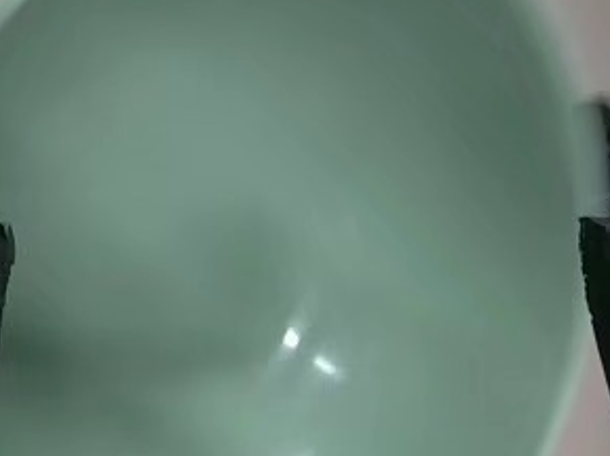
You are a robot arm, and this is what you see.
farther from camera (the spot at pixel [366, 300] vs the spot at pixel [212, 89]): spot at pixel [366, 300]
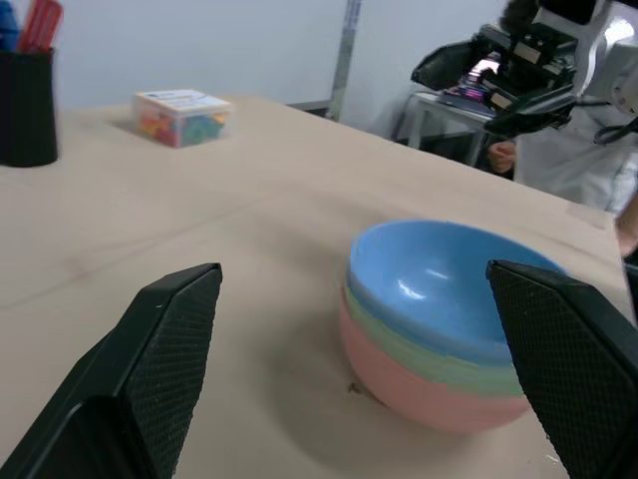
farther from camera (the spot at pixel [149, 371] vs the spot at pixel [291, 264]): spot at pixel [291, 264]
